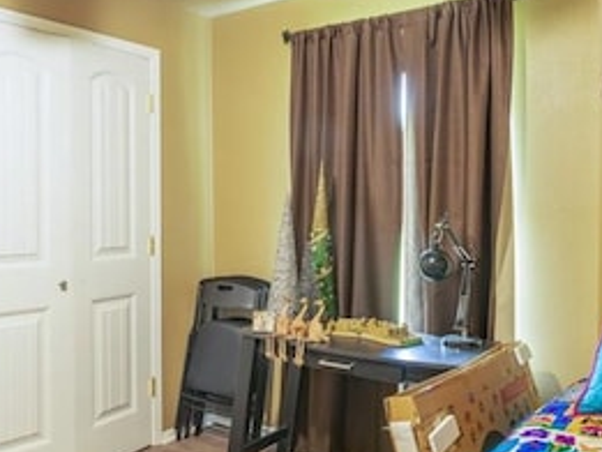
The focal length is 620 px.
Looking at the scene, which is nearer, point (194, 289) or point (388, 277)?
point (388, 277)

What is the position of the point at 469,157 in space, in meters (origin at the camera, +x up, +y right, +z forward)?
(0.28, 0.70, 2.69)

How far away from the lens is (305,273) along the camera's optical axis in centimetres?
313

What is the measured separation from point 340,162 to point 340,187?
0.12 meters

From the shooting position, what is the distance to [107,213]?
9.99ft

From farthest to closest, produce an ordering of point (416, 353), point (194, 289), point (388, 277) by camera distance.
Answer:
point (194, 289) → point (388, 277) → point (416, 353)

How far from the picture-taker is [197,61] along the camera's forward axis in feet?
11.7

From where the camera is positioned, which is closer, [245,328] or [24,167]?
[24,167]

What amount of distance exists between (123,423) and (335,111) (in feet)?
6.29

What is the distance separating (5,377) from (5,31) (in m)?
1.50

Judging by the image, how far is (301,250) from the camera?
3.17 meters

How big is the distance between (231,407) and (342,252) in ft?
3.19

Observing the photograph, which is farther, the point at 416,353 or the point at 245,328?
the point at 245,328

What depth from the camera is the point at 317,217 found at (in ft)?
10.1

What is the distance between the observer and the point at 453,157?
9.01 ft

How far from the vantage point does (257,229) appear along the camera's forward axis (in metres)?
3.46

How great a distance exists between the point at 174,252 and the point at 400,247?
1269mm

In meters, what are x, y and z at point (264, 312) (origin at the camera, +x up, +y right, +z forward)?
(-0.43, -0.19, 3.05)

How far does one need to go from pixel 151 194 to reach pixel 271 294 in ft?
2.73

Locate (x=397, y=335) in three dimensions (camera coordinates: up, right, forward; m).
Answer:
(-0.47, 0.40, 2.67)

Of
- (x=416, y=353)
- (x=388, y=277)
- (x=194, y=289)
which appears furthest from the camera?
(x=194, y=289)

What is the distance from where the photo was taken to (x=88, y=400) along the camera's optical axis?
9.67ft

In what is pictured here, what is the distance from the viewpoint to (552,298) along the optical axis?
8.61 feet
